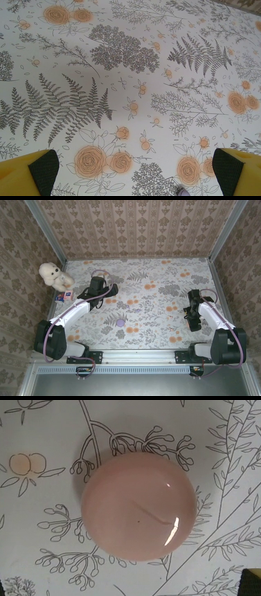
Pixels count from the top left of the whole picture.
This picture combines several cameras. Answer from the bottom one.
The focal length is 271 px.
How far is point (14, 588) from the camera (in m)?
0.151
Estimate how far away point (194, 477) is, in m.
0.124
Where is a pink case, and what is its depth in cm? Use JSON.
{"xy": [138, 505], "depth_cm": 11.2}
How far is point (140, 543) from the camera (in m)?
0.118
